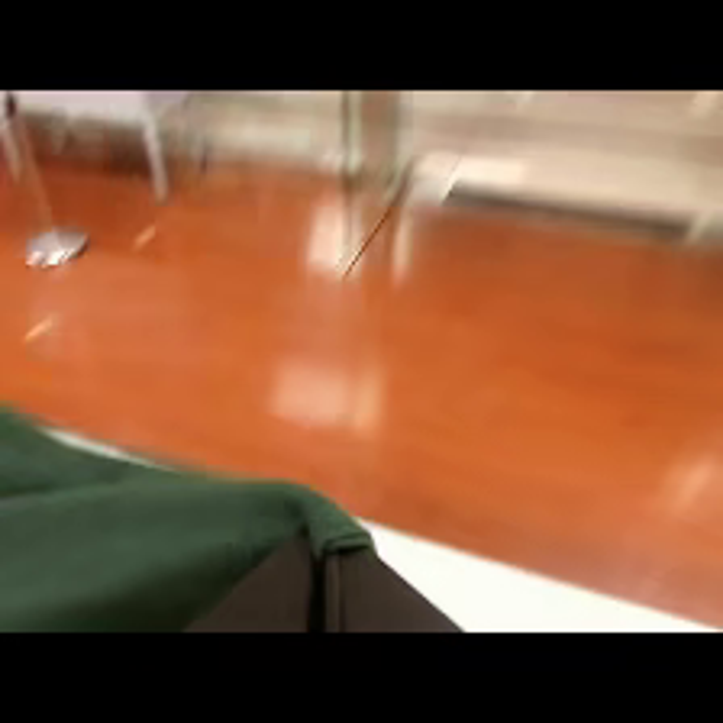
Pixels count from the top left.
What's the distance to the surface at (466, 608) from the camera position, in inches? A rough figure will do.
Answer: 32 inches
